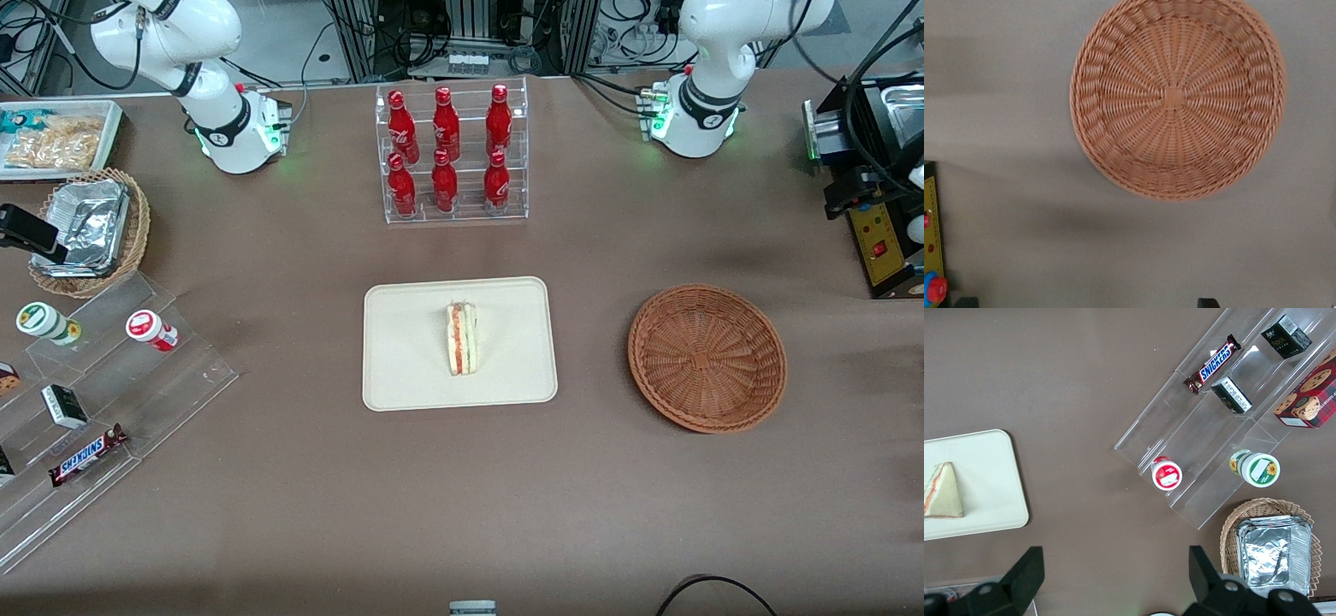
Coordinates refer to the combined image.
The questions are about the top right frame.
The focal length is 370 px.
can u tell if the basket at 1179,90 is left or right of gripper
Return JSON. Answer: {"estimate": "right"}
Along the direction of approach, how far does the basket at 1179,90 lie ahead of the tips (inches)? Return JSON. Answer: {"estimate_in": 15.9}
